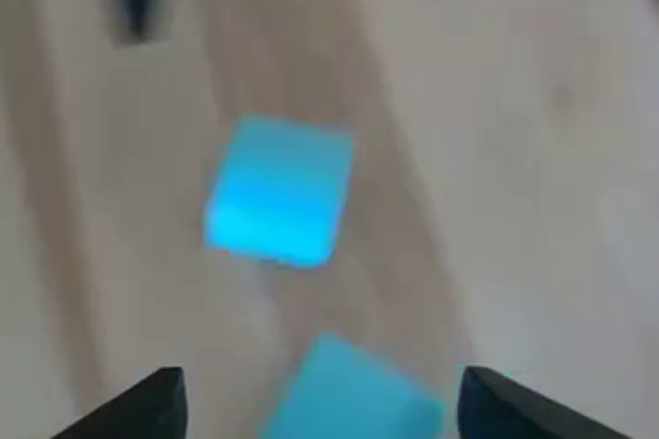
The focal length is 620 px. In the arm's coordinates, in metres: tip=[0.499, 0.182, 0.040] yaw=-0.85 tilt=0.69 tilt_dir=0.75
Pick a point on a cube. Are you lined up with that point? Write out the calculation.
Cube: pixel (346, 430)
Spot straight below the gripper: (321, 406)
Gap right in the picture ≈ 0.005 m
Gap up in the picture ≈ -0.004 m
Picture right, in the arm's axes = (cos(yaw), sin(yaw)) = (cos(-0.85), sin(-0.85)) = (0.660, -0.751)
Picture up, in the arm's axes = (-sin(yaw), cos(yaw)) = (0.751, 0.660)
Move = gap right × picture right + gap up × picture up = 0.005 × (0.660, -0.751) + (-0.004) × (0.751, 0.660) = (0.000, -0.006) m
Target = tip + move = (0.499, 0.182) + (0.000, -0.006) = (0.499, 0.176) m
Distance to move = √(0.000² + (-0.006)²) = 0.006 m
Lined up (within 0.02 m)? 0.006 < 0.02, so yes
